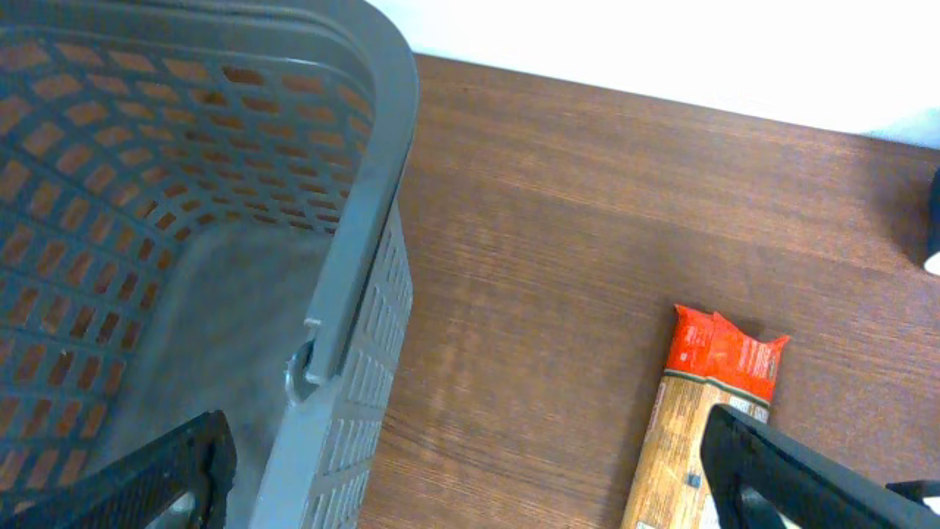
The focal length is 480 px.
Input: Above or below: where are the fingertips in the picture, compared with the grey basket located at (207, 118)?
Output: below
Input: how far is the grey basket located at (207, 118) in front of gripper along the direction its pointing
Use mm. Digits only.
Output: 256
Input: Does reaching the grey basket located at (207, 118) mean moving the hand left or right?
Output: left
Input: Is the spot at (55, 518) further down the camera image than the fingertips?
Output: yes
